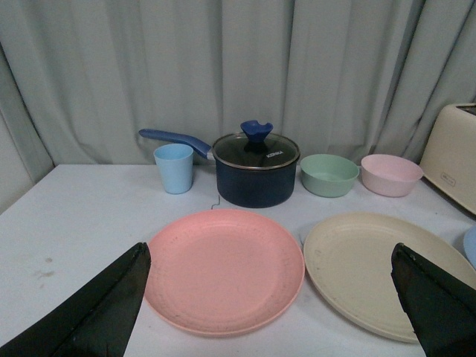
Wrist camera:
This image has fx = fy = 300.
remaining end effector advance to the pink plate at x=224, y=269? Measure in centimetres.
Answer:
23 cm.
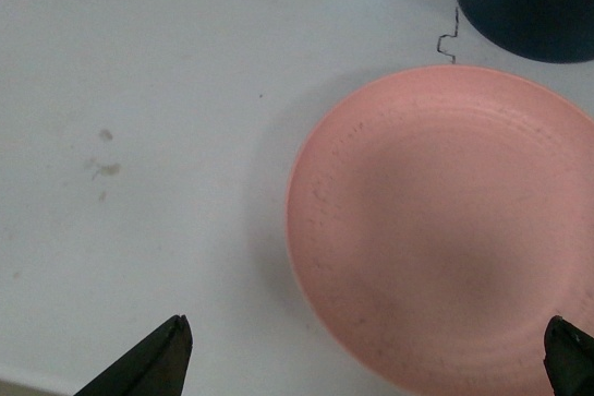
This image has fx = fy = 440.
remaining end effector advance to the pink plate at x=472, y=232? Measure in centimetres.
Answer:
17 cm.
